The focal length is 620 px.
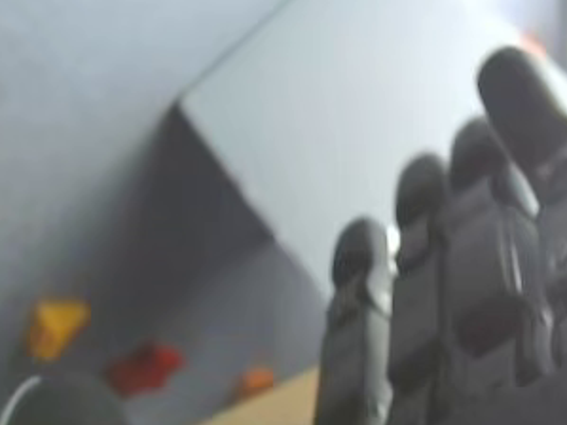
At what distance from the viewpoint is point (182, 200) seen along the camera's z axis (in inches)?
16.29

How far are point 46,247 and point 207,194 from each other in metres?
0.100

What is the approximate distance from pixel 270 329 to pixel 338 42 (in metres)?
0.366

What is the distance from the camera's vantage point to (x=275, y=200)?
12.01 inches

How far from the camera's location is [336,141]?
302 millimetres

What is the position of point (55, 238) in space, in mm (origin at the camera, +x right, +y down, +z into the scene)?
(-128, 17, 382)

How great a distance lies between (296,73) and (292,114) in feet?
0.072

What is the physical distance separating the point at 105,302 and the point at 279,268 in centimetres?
15.3

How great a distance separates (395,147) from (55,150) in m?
0.168

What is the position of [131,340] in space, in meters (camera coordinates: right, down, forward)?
(-0.119, 0.102, 0.506)

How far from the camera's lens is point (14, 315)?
41.4 cm

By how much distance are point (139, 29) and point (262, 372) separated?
47.2cm

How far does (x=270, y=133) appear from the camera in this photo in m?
0.319

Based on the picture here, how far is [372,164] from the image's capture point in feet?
0.949

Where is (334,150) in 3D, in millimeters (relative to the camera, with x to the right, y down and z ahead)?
(24, -28, 300)

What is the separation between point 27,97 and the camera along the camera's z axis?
12.20 inches

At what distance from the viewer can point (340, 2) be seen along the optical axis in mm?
328

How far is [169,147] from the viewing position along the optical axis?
376 millimetres

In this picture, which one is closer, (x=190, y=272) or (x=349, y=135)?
(x=349, y=135)

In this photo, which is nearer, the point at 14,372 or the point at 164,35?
the point at 164,35
